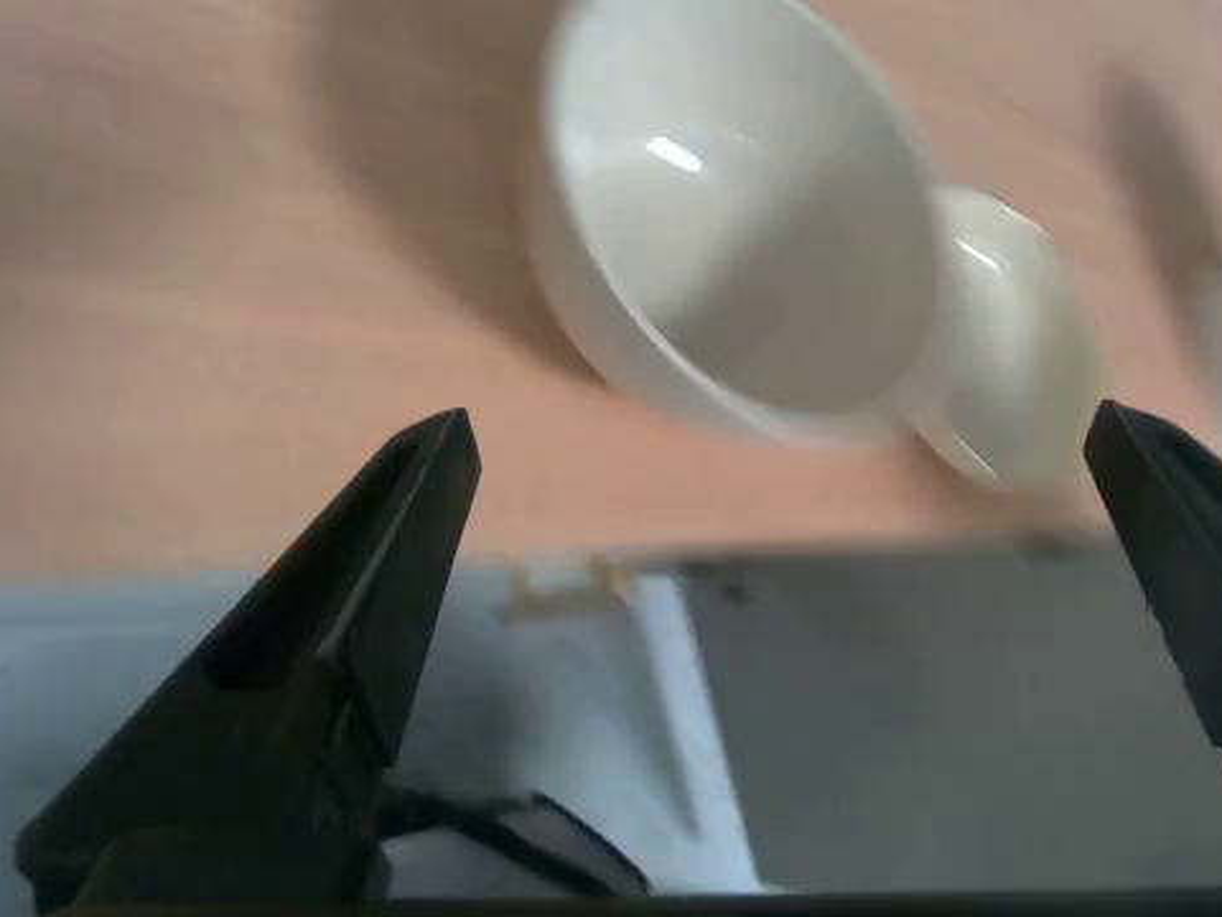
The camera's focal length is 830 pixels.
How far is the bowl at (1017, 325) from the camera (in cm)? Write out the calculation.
Physical size ≈ 13.3 cm
Edge pixels: (1003, 488), (1027, 219)
Size in the image = sqrt((1027 - 1003)^2 + (488 - 219)^2) = 270 px
Distance = focal length * physical size / size in the image = 830 * 13.3 / 270 = 40.9 cm
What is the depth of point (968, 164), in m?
0.448
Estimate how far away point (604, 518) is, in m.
0.256
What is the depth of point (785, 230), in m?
0.293
